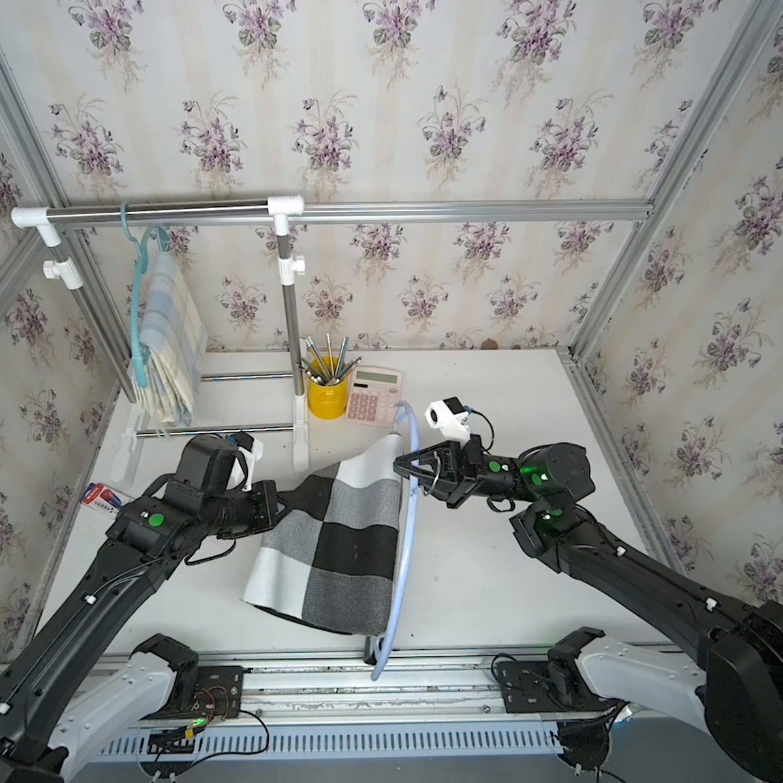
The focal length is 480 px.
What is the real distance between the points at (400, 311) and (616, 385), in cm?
54.2
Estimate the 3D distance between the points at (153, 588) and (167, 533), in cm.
5.6
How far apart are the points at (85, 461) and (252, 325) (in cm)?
50.1
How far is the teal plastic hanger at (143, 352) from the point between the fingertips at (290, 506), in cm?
34.5
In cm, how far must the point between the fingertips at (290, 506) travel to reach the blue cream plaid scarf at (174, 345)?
35.6
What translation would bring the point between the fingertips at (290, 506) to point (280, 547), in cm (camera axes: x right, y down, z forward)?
-1.0, 4.8, -5.0
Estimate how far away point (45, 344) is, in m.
0.942
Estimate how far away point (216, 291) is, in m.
1.150
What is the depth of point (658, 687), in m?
0.524
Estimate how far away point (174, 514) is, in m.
0.529
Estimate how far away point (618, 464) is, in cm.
104.8
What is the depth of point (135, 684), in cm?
57.9
